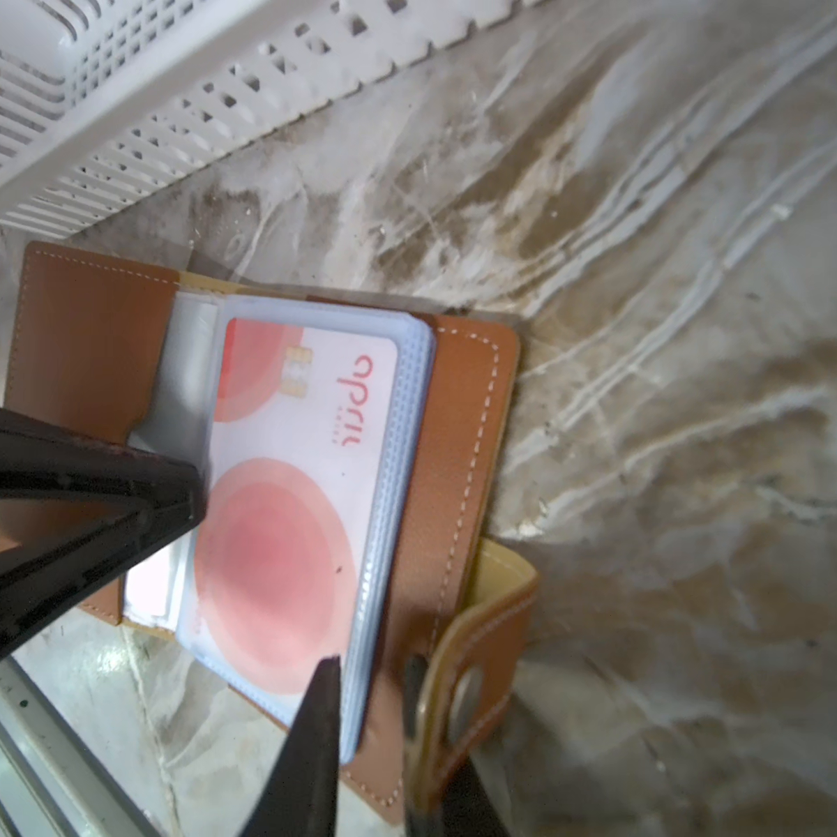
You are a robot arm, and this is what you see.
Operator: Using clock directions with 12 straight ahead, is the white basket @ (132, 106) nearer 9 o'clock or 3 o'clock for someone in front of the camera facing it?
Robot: 3 o'clock
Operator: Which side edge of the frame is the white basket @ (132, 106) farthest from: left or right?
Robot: Right
